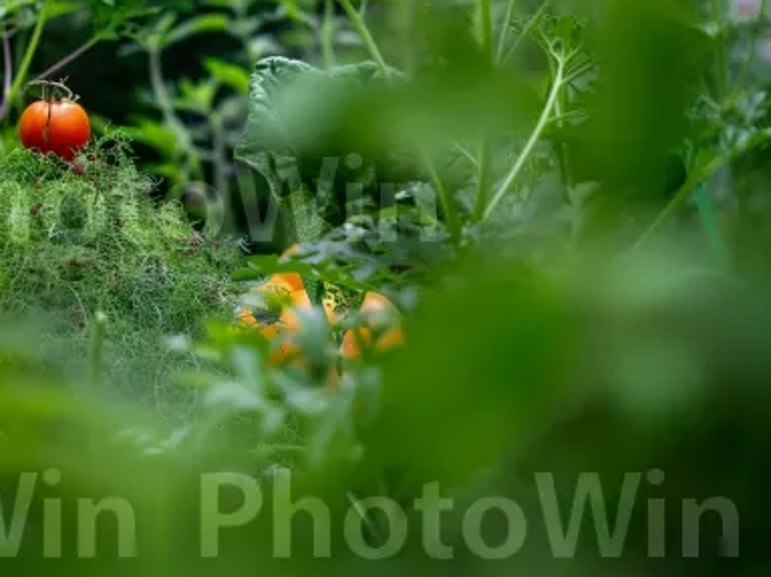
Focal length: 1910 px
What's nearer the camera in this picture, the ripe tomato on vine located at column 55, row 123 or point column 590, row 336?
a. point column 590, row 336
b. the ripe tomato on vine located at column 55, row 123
a
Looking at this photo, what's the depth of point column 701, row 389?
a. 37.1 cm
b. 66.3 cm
b
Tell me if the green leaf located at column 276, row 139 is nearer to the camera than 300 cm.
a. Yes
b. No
a
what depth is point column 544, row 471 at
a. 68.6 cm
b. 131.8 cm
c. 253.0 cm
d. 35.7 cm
a
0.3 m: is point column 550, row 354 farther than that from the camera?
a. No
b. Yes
b
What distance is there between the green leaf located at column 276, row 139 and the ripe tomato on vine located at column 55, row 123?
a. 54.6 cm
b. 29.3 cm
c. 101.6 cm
a
